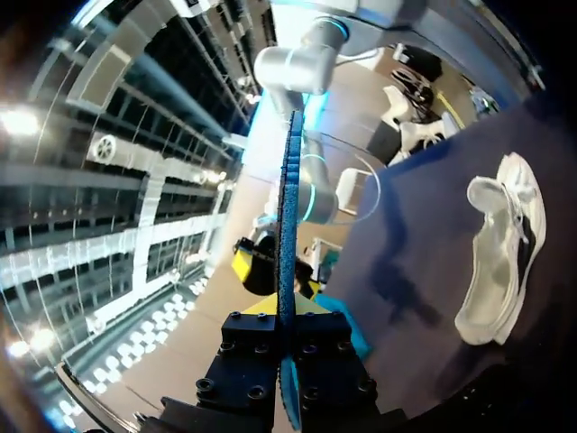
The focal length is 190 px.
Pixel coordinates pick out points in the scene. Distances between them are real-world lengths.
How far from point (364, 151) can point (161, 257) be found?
19.745 ft

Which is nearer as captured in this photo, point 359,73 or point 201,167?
point 359,73

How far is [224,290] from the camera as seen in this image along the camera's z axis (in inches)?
101.17

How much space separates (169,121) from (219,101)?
6.175 feet

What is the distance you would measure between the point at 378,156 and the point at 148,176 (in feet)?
15.554

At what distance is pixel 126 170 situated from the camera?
314.7 centimetres

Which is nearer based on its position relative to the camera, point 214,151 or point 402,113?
point 402,113

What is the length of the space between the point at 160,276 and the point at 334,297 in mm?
6167

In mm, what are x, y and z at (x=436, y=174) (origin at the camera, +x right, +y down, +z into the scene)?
(427, -132, 407)

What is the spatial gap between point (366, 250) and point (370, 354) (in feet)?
1.439

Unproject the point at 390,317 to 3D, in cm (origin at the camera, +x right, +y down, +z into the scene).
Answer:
(27.6, 25.4, 40.4)

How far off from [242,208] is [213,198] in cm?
498.1

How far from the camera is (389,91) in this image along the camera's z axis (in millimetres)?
1433

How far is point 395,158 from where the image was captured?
4.466 feet

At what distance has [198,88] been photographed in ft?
13.169

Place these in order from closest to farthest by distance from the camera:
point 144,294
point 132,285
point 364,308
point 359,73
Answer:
point 364,308 < point 359,73 < point 132,285 < point 144,294

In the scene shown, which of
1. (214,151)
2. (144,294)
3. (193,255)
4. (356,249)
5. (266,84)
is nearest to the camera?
(266,84)

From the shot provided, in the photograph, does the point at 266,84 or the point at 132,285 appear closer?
the point at 266,84

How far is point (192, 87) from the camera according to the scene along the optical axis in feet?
12.448

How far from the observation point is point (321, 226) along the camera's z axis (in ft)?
8.011

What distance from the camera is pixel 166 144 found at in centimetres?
412.9

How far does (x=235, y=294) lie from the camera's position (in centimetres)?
257.9

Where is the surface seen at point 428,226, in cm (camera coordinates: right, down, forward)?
(37.2, 1.5, 39.9)
